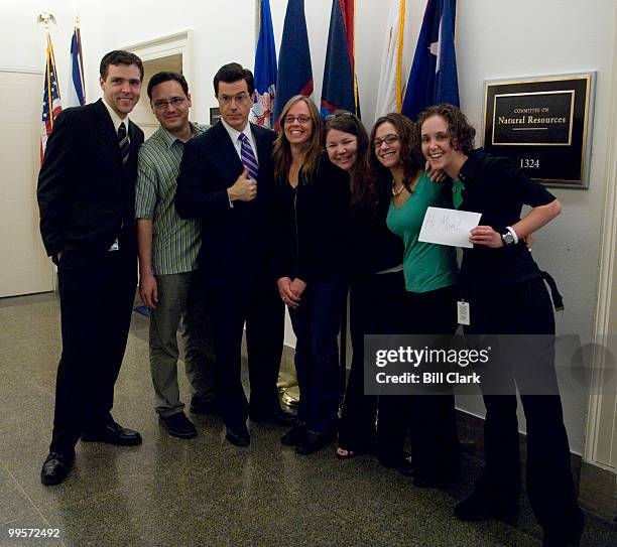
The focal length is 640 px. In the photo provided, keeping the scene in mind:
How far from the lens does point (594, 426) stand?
7.34ft

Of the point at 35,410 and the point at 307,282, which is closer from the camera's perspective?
the point at 307,282

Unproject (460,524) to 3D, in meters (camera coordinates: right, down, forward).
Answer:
(0.52, 0.86, 2.18)

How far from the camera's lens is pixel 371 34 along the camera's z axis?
3.06m

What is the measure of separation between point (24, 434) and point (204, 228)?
49.2 inches

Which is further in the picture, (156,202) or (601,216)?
(156,202)

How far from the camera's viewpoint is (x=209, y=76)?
417 cm

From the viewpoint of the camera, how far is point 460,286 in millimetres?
2100

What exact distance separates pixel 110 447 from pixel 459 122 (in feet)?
6.43

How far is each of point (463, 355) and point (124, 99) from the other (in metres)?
1.64

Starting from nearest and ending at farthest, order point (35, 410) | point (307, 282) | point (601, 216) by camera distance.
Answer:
point (601, 216), point (307, 282), point (35, 410)

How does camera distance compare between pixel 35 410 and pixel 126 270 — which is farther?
pixel 35 410

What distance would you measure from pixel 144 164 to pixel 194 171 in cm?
23

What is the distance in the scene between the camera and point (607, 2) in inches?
84.3

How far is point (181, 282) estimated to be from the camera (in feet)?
9.13

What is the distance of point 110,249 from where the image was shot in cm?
251

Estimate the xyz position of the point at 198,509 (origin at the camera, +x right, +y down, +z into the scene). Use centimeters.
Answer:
(-39, 84, 226)

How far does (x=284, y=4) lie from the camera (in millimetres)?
3541

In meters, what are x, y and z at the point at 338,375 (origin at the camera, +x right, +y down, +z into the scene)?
(0.12, 0.43, 2.67)

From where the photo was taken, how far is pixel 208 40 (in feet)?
13.5

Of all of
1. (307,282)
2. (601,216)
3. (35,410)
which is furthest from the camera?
(35,410)

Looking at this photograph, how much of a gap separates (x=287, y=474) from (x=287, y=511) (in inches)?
10.4

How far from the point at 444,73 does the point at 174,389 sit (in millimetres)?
1811
